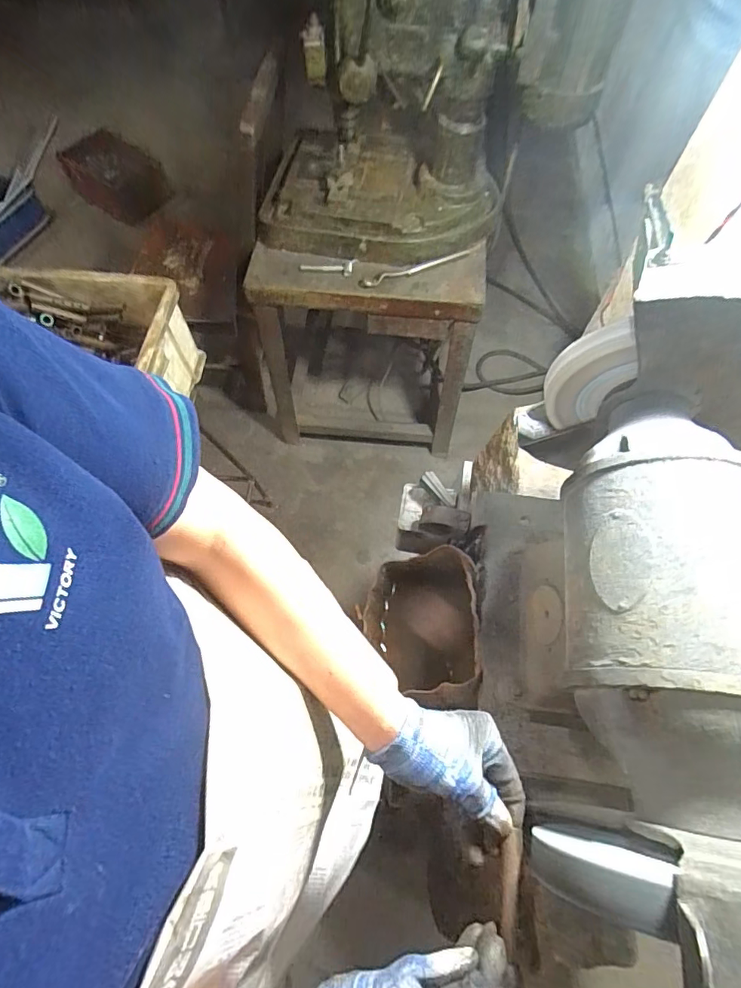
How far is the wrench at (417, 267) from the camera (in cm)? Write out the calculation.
Edge pixels: (359, 283), (485, 244)
Real size across the view ≈ 28.3 cm
Apparent size = √((485 - 359)² + (283 - 244)²) = 132 px
Focal length ≈ 490 px
Distance = focal length · real size / apparent size = 490 · 28.3 / 132 = 105.1 cm
